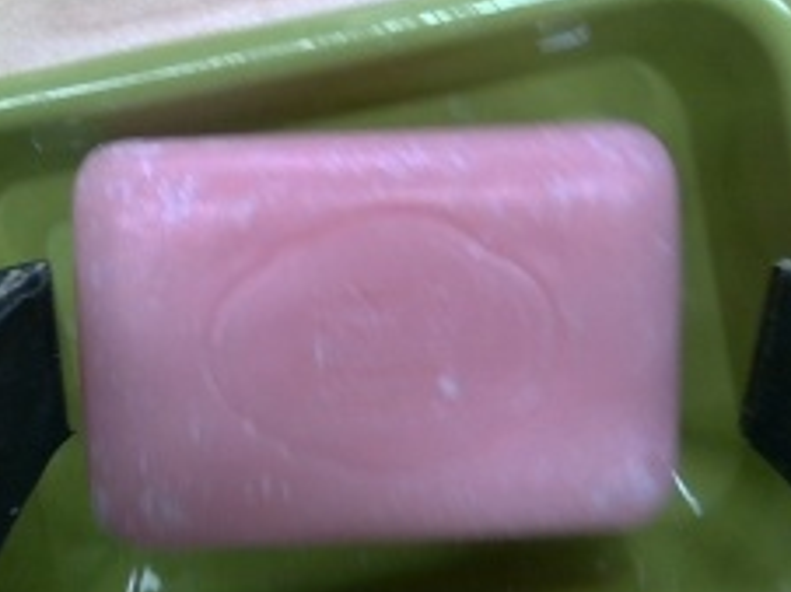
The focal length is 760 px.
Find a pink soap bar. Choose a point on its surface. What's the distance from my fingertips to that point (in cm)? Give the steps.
Where the fingertips would meet: at (393, 297), depth ~ 11.2 cm
Pink soap bar: at (379, 306), depth ~ 7.8 cm
Forward = object depth - fingertip depth = 7.8 - 11.2 = -3.4 cm
Right of the fingertips ~ -0.4 cm
Down from the fingertips ~ 0.0 cm
Distance = sqrt(forward**2 + right**2 + down**2) = sqrt((-3.4)**2 + (-0.4)**2 + 0.0**2) = 3.4 cm
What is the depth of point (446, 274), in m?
0.076
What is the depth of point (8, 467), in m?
0.080
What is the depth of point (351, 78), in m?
0.104
